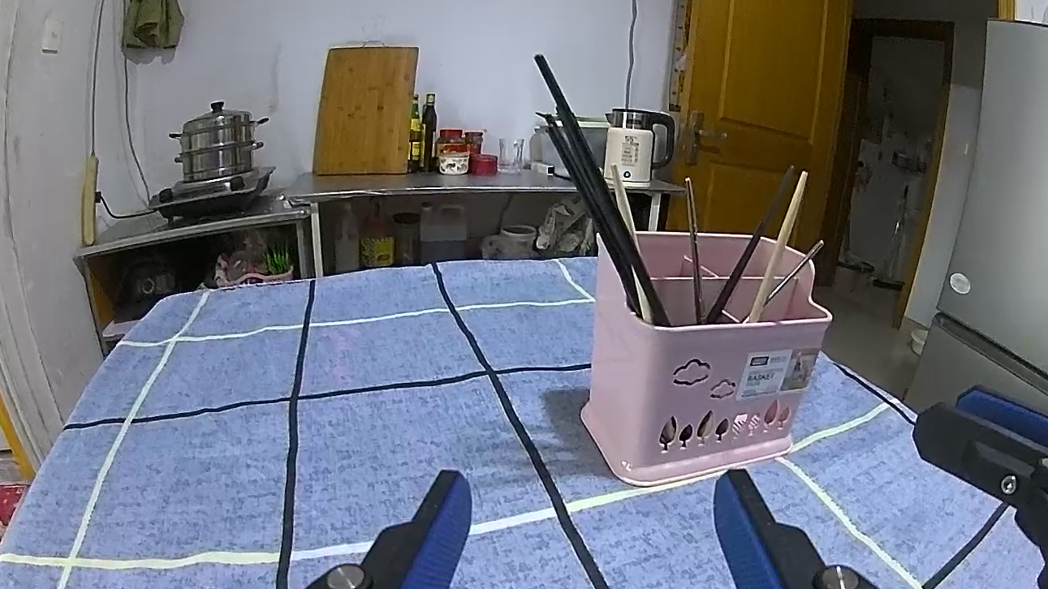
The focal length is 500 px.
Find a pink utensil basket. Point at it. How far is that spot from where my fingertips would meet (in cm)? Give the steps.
Where the fingertips would meet: pixel (588, 480), depth ≈ 13.1 cm
Pink utensil basket: pixel (684, 401), depth ≈ 29.7 cm
Ahead = object depth - fingertip depth = 29.7 - 13.1 = 16.6 cm
Right of the fingertips ≈ 5.7 cm
Down from the fingertips ≈ -0.3 cm
Straight-line distance = √(ahead² + right² + down²) = √(16.6² + 5.7² + (-0.3)²) = 17.6 cm
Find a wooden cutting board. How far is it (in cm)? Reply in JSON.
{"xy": [364, 112], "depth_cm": 136.0}
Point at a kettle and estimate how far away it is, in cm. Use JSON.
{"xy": [630, 138], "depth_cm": 137.1}
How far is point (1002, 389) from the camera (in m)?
0.85
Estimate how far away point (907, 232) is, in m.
3.31
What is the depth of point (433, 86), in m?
1.46
